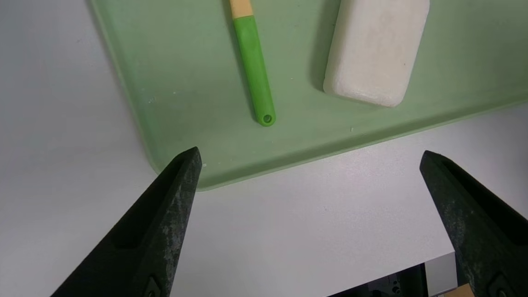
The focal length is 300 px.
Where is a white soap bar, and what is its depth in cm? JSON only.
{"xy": [380, 24], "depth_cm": 20.1}
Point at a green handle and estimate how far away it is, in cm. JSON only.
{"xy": [245, 25], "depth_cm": 19.7}
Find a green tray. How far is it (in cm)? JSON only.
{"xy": [498, 53], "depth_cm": 25.8}
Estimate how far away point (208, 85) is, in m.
0.214
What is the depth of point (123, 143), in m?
0.213
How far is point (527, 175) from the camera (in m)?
0.302
